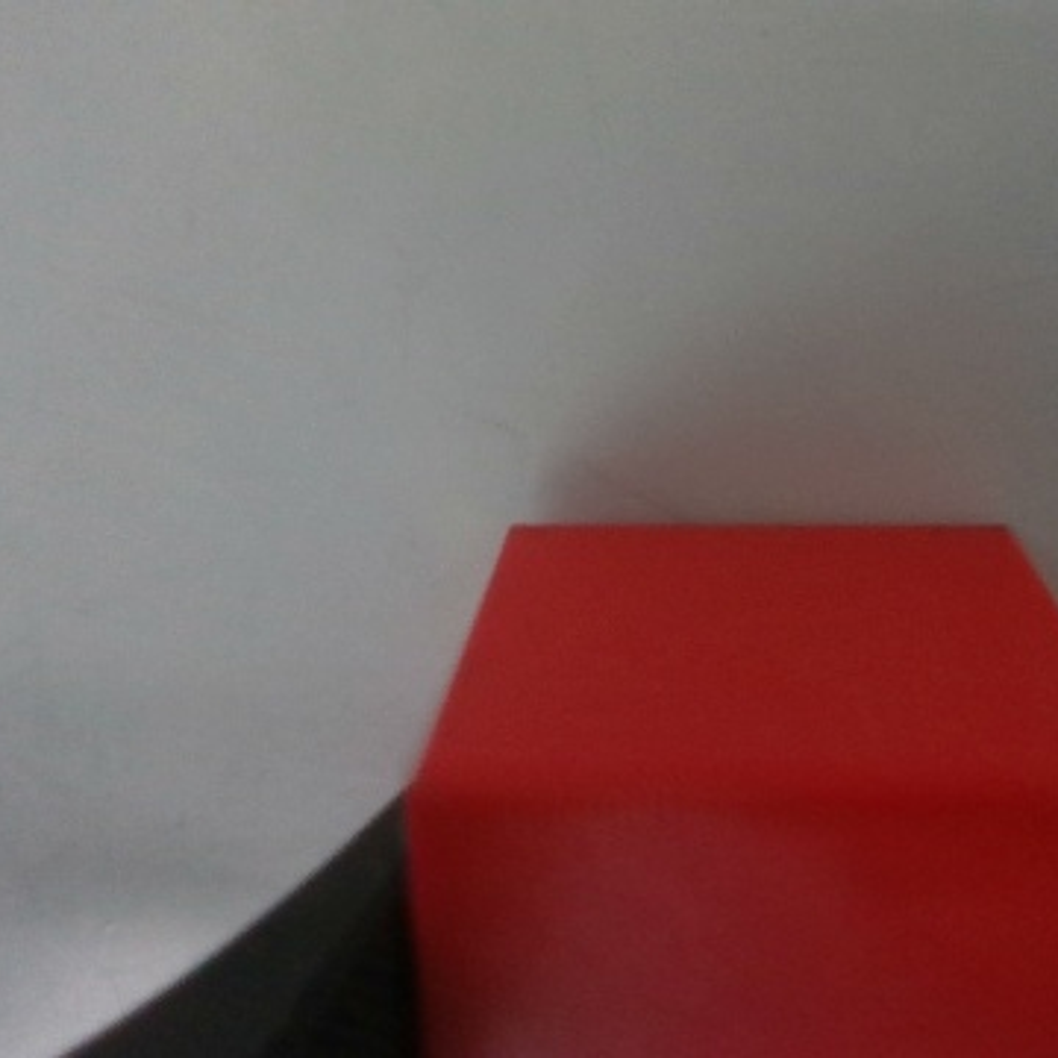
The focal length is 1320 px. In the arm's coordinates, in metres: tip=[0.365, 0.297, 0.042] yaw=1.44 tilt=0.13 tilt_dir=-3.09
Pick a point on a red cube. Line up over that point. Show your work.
Red cube: at (780, 747)
Going straight down, the gripper lands at: (751, 787)
Error right in the picture ≈ 0.001 m
Error up in the picture ≈ 0.023 m
Picture right, in the arm's axes = (cos(yaw), sin(yaw)) = (cos(1.44), sin(1.44)) = (0.130, 0.991)
Picture up, in the arm's axes = (-sin(yaw), cos(yaw)) = (-0.991, 0.130)
Move = error right × picture right + error up × picture up = 0.001 × (0.130, 0.991) + 0.023 × (-0.991, 0.130) = (-0.023, 0.004) m
Target = tip + move = (0.365, 0.297) + (-0.023, 0.004) = (0.342, 0.301) m
Distance to move = √((-0.023)² + 0.004²) = 0.023 m
Lined up before moving (within 0.02 m)? 0.023 ≥ 0.02, so no
